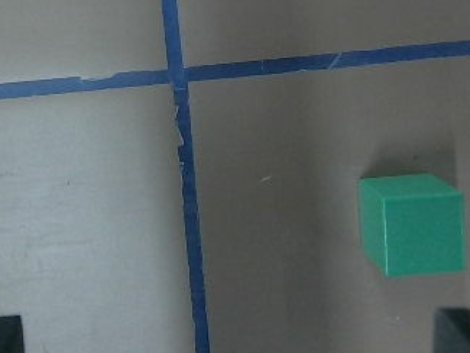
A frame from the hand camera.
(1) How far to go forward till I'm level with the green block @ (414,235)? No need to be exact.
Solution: 23 cm from the fingertips.
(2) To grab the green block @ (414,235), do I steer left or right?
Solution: Right, that's it.
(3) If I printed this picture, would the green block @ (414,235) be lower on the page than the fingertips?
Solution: No.
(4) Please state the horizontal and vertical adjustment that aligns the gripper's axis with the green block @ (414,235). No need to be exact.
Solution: The gripper should go 13 cm to the right and 6 cm down.
